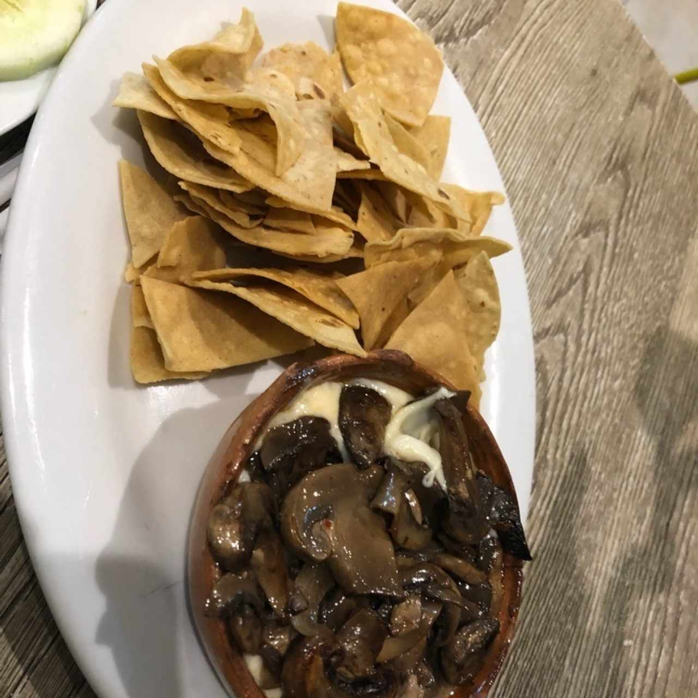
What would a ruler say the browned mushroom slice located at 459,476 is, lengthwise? 5.0 cm, roughly.
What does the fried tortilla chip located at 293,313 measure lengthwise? Looks like 6.7 cm.
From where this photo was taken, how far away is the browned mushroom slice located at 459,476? Close to 35.4 cm.
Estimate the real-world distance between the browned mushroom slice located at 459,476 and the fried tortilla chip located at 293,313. Around 8.2 cm, point to point.
